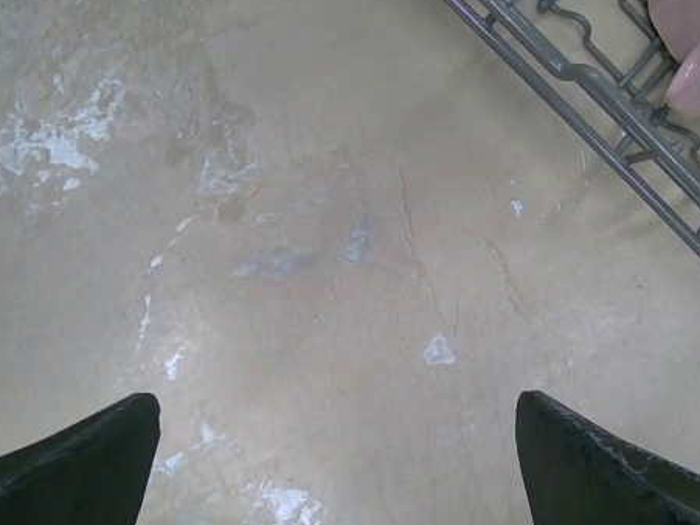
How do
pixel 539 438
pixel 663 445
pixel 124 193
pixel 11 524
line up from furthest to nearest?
1. pixel 663 445
2. pixel 124 193
3. pixel 539 438
4. pixel 11 524

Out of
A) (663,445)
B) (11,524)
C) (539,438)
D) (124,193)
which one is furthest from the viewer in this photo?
(663,445)

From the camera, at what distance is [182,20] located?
0.975 ft

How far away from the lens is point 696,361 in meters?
0.326

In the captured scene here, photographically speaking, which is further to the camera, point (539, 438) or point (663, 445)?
point (663, 445)

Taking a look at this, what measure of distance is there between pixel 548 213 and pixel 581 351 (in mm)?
76

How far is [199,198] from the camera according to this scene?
298 mm

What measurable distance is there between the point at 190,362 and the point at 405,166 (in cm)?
14.5

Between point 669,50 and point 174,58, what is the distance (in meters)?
0.247

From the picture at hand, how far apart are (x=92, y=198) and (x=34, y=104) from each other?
0.050m

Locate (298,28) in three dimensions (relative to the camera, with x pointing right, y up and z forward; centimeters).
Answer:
(-2.5, 11.3, 30.3)

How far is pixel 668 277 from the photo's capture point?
0.324 meters

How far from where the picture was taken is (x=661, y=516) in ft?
0.241

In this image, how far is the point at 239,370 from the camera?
30.0 centimetres

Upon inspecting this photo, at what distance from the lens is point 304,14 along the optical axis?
0.303 metres

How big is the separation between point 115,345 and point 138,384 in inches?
0.86

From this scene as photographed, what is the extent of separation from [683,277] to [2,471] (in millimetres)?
333

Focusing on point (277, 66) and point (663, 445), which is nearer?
point (277, 66)

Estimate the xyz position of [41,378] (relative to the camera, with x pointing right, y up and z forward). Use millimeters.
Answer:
(-149, -56, 290)

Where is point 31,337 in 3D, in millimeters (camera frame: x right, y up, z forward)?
(-152, -36, 290)

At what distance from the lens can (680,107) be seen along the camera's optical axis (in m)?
0.285

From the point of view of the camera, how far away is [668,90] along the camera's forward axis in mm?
289

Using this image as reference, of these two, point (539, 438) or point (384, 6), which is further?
point (384, 6)
